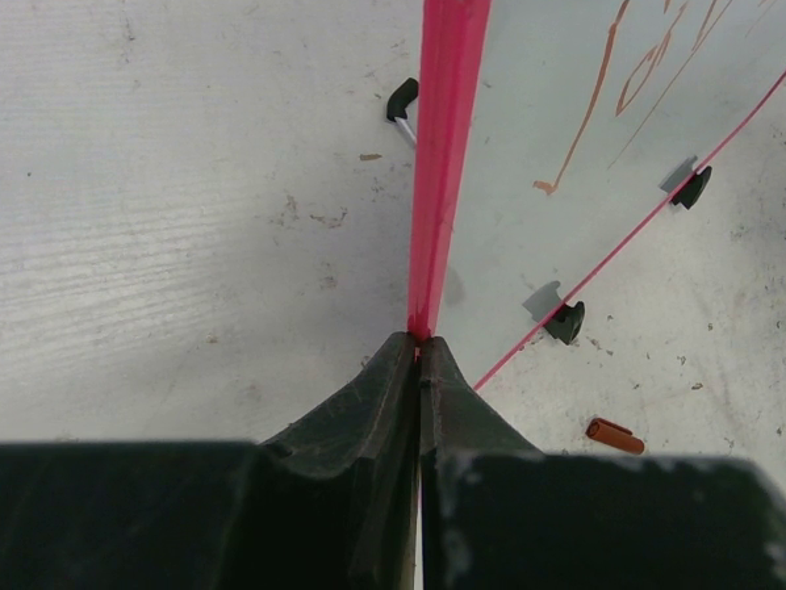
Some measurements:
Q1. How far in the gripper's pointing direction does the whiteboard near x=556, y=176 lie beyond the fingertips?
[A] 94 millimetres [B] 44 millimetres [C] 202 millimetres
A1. C

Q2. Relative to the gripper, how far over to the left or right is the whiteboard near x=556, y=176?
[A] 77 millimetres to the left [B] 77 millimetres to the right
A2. B

